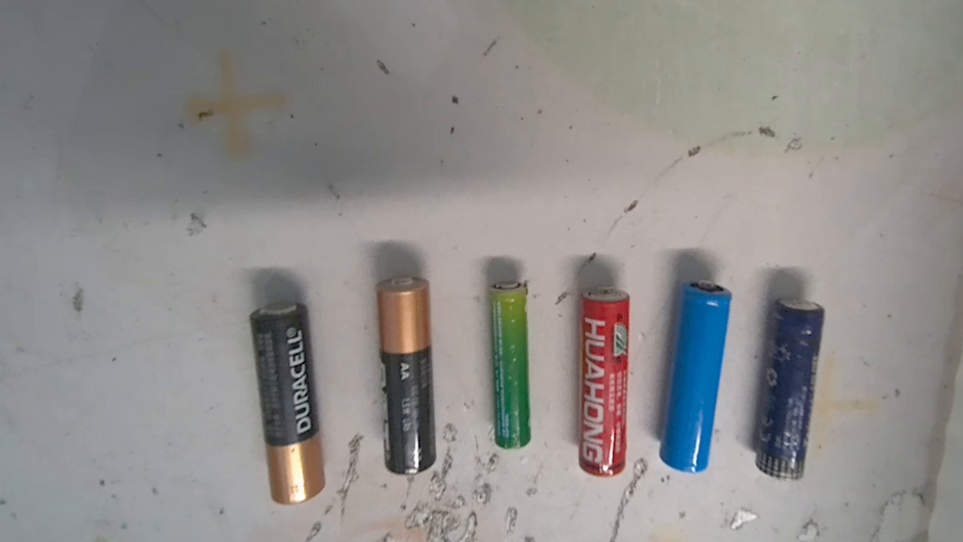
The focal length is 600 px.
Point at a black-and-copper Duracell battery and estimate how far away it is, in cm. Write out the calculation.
Location: (401, 293)
Edge pixels: (401, 276), (412, 473)
Size in the image = √((412 − 401)² + (473 − 276)²) = 197 px
Actual size ≈ 4.9 cm
Distance from the camera = focal length × actual size ÷ size in the image = 600 × 4.9 ÷ 197 = 14.9 cm
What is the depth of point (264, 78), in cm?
15.3
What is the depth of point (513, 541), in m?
0.18
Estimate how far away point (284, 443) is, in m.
0.16
